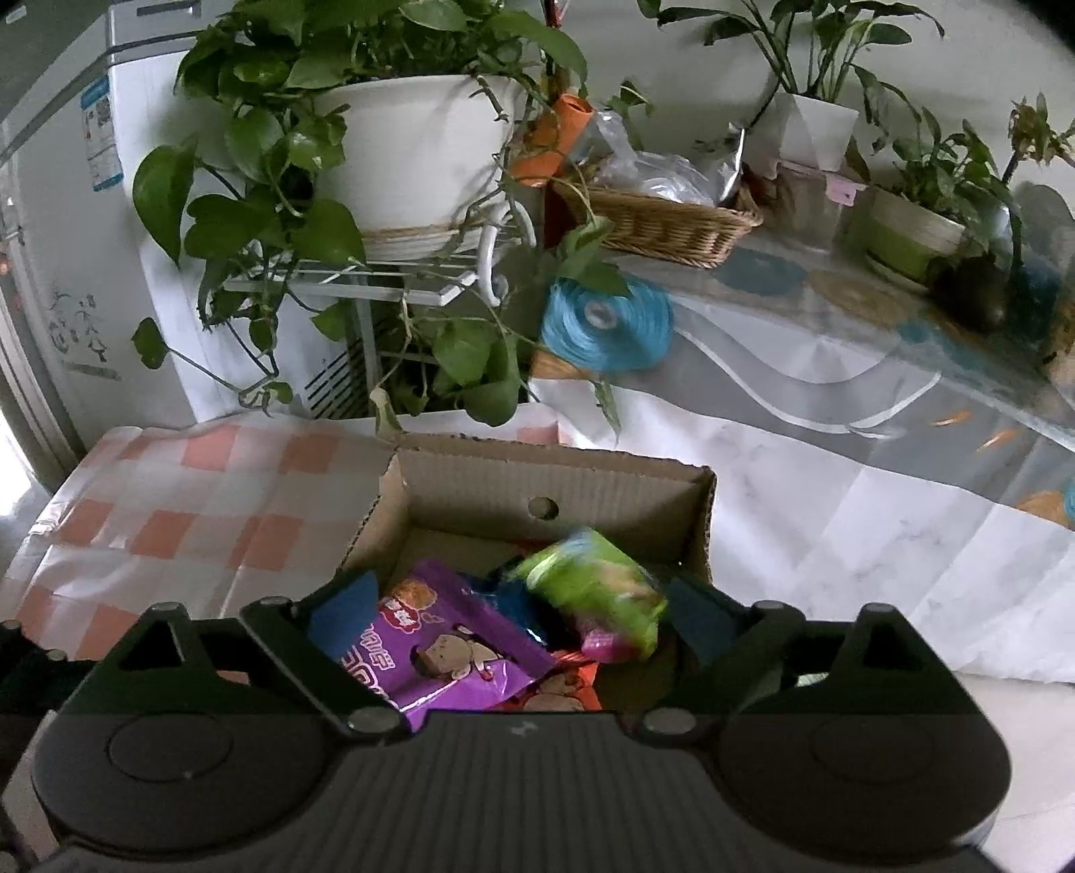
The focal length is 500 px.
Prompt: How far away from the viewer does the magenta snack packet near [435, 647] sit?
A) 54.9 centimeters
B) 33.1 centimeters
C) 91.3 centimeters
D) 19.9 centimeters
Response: D) 19.9 centimeters

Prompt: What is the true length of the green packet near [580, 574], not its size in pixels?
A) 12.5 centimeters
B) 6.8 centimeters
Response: B) 6.8 centimeters

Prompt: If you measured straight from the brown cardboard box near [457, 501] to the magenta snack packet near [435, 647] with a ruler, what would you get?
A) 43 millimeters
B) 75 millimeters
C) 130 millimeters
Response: C) 130 millimeters

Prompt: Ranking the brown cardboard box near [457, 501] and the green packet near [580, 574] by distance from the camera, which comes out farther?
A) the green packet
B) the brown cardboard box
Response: B) the brown cardboard box

